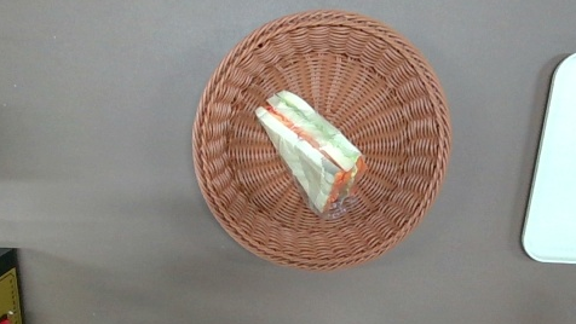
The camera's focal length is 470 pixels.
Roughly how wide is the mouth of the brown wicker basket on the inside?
27.4cm
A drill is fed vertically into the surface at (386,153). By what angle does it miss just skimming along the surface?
87°
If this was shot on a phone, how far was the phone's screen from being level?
8°
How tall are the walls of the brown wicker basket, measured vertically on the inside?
4.5cm
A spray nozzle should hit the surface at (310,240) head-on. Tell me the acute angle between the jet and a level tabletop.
39°
